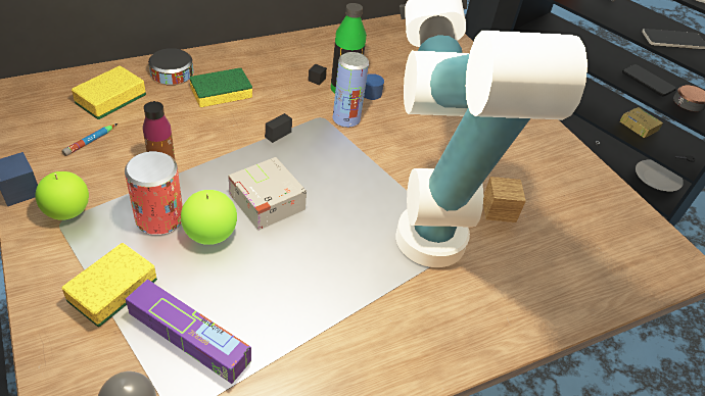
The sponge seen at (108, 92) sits 110.2 centimeters from the camera.
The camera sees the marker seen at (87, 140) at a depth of 104.0 centimeters.
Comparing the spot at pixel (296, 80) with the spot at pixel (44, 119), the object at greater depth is the spot at pixel (296, 80).
